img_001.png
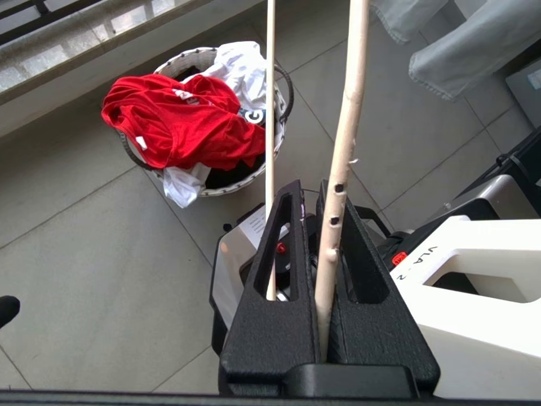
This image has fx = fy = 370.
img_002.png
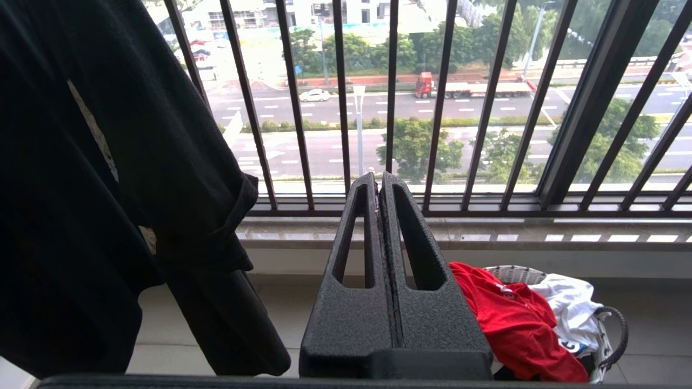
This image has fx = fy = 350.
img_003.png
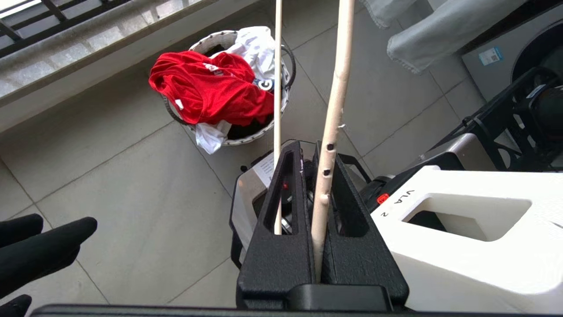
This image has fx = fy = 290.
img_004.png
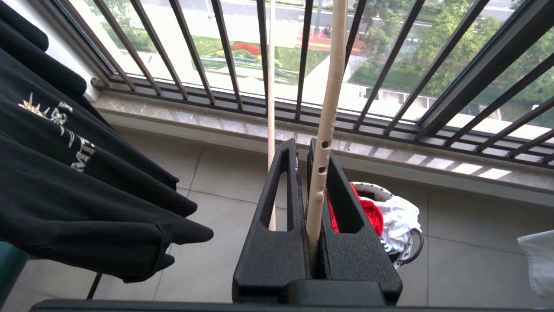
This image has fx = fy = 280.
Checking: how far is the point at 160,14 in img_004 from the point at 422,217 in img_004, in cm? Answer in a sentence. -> The distance separating the point at 160,14 in img_004 and the point at 422,217 in img_004 is roughly 139.2 centimetres.
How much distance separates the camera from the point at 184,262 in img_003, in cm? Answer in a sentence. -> The point at 184,262 in img_003 has a depth from the camera of 118.5 centimetres.
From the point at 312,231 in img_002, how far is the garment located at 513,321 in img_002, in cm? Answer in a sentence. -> The vector from the point at 312,231 in img_002 to the garment located at 513,321 in img_002 has a length of 64.6 centimetres.
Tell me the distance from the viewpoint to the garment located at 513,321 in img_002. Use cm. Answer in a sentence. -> From the lens, the garment located at 513,321 in img_002 is about 78.2 centimetres away.
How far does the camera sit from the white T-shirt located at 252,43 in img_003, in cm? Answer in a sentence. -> The camera sees the white T-shirt located at 252,43 in img_003 at a depth of 90.8 centimetres.
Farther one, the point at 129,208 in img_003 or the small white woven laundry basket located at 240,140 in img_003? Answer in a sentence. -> Of the point at 129,208 in img_003 and the small white woven laundry basket located at 240,140 in img_003, the one with the larger depth is the point at 129,208 in img_003.
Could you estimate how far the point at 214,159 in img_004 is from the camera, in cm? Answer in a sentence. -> Relative to the camera, the point at 214,159 in img_004 sits at a depth of 148.7 centimetres.
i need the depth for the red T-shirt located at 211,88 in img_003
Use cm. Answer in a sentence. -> The z-distance from the camera to the red T-shirt located at 211,88 in img_003 is 84.0 centimetres.
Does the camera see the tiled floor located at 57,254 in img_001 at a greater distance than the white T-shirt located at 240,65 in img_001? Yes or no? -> Yes.
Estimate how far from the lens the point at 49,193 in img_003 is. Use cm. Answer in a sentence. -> Measured from the camera, the point at 49,193 in img_003 is 106.1 centimetres away.
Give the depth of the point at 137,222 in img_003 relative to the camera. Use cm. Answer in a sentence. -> The range from the camera to the point at 137,222 in img_003 is 113.8 centimetres.
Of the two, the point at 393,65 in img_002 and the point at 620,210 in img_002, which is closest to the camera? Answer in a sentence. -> Between the point at 393,65 in img_002 and the point at 620,210 in img_002, the one closer to the camera is the point at 393,65 in img_002.
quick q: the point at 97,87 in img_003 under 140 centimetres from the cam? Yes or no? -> Yes.
